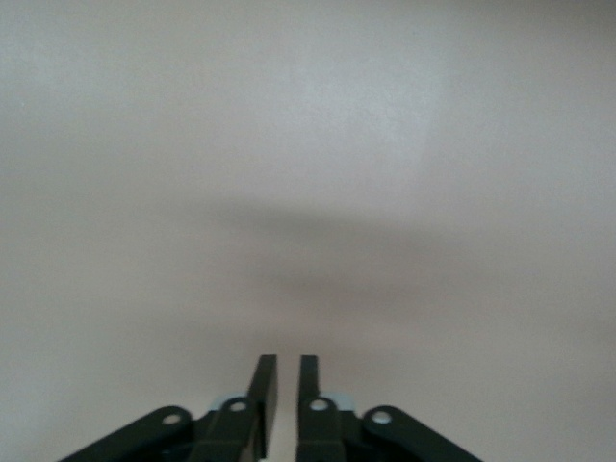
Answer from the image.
Camera distance of the spot at pixel (526,397) in cm? 55.0 cm.
Is the spot at pixel (449,110) less than 19 cm from the camera? Reply YES or NO. NO.
Is the spot at pixel (359,342) more remote from the camera than the spot at pixel (540,88)? Reply YES or NO. YES.
From this vantage point, how far off is the spot at pixel (324,329) in cm? 55.4 cm.
what is distance between the spot at pixel (359,342) and the spot at pixel (449,110)
[cm] 34.3 cm.
Estimate how far from the lens the spot at pixel (204,158) is. [cm] 51.1 cm.
